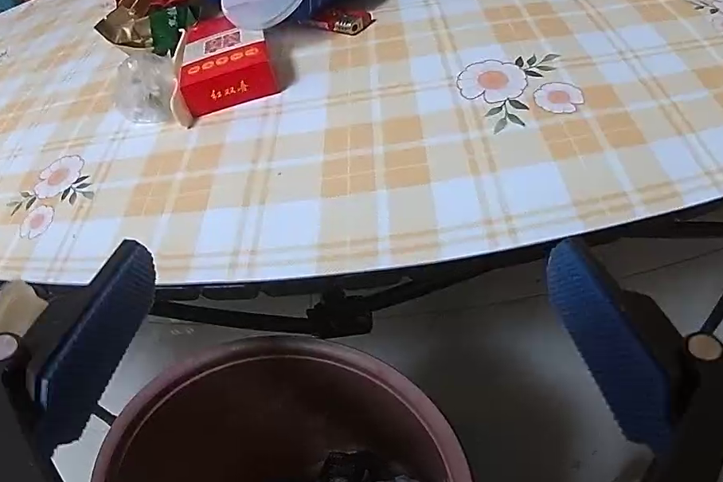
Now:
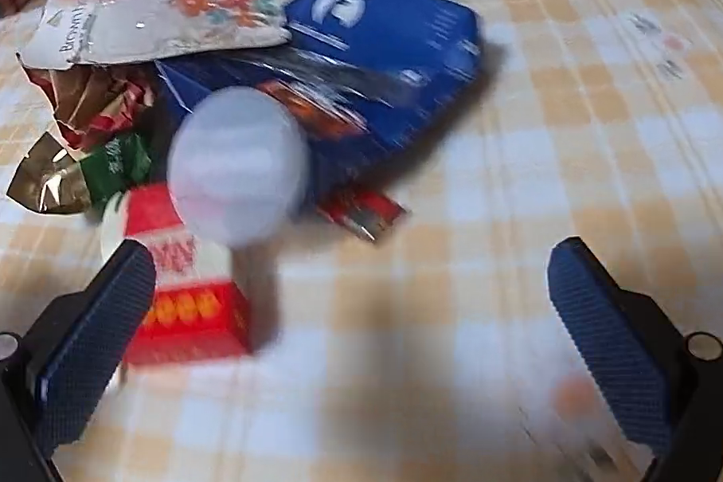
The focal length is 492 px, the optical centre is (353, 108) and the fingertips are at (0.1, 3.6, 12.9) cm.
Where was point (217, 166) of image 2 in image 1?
out of view
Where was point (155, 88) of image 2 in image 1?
out of view
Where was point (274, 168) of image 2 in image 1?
out of view
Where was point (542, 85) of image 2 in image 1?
out of view
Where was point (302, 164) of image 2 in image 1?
out of view
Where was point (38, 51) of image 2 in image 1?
out of view
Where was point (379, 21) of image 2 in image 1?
out of view
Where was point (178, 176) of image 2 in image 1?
out of view
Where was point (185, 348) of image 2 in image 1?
[234, 85]
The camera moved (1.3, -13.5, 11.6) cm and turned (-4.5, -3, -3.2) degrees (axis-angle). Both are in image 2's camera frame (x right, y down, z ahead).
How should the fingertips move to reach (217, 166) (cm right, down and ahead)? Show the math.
Match in image 1: out of view, so can't triangulate
Estimated depth ≈ 19.5 cm
Right of the camera ≈ -5.6 cm
Down from the camera ≈ 2.4 cm
Offset = (right, down, depth) − fingertips = (-5.6, 2.4, 19.5) − (0.1, 3.6, 12.9) = (-5.7, -1.2, 6.6) cm
Between the fingers? no
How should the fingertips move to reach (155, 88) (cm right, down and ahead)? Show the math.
Match in image 1: out of view, so can't triangulate
Estimated depth ≈ 27.8 cm
Right of the camera ≈ -11.9 cm
Down from the camera ≈ -1.2 cm
Offset = (right, down, depth) − fingertips = (-11.9, -1.2, 27.8) − (0.1, 3.6, 12.9) = (-12.0, -4.8, 14.9) cm
Between the fingers? no
